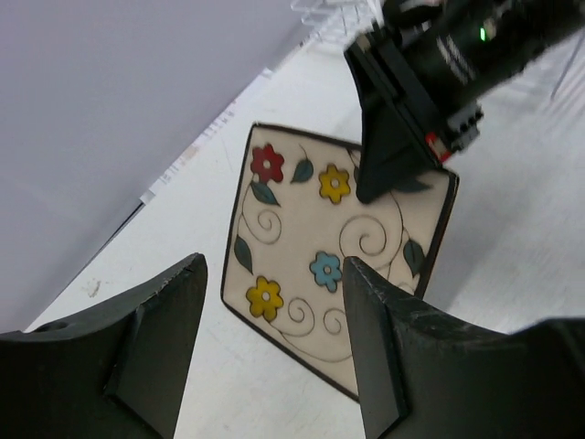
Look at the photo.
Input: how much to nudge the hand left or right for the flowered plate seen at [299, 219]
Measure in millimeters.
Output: Right 17 millimeters.
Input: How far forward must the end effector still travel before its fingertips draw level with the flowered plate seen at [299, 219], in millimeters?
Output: 136 millimeters.
